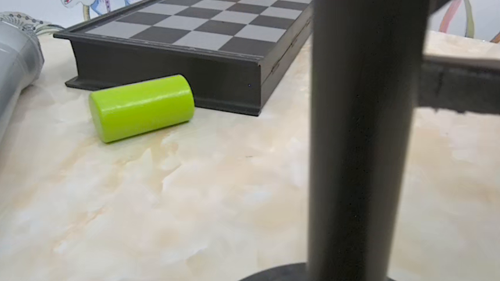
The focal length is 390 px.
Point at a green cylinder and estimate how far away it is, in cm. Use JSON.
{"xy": [136, 108], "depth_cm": 23.5}
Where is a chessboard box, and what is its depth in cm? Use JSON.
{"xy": [234, 79], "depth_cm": 27.8}
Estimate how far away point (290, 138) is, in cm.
26.3
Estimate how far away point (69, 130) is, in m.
0.254
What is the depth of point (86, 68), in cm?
29.4
